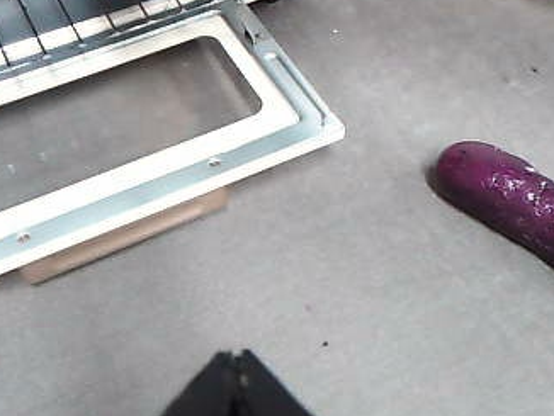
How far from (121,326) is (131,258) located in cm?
4.8

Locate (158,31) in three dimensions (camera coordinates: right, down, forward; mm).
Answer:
(-84, -125, 544)

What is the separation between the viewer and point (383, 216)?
503 millimetres

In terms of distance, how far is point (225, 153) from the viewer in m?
0.471

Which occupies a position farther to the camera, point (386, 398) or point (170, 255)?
point (170, 255)

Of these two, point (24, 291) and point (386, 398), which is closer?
point (386, 398)

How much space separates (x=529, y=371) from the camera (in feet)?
1.455

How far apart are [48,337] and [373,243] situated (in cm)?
20.7

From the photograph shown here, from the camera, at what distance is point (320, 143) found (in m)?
0.484

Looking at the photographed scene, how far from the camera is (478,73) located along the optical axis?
0.578m

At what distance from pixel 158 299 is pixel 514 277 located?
0.710 feet

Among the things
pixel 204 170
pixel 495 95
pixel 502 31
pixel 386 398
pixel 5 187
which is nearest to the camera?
pixel 386 398

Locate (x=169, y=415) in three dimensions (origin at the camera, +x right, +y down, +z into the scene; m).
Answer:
(-0.015, 0.028, 0.103)

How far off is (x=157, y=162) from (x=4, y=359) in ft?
0.483

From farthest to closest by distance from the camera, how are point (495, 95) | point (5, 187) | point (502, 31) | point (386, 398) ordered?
point (502, 31) > point (495, 95) > point (5, 187) > point (386, 398)

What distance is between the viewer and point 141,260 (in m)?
0.482

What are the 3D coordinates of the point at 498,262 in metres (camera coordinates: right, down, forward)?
(0.136, 0.034, 0.485)

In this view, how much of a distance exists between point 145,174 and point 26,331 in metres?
0.118

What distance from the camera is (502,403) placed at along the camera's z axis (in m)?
0.432

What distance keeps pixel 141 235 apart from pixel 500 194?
22.3 cm

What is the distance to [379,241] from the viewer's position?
1.614 feet

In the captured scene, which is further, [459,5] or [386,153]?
[459,5]

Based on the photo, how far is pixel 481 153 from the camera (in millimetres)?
491
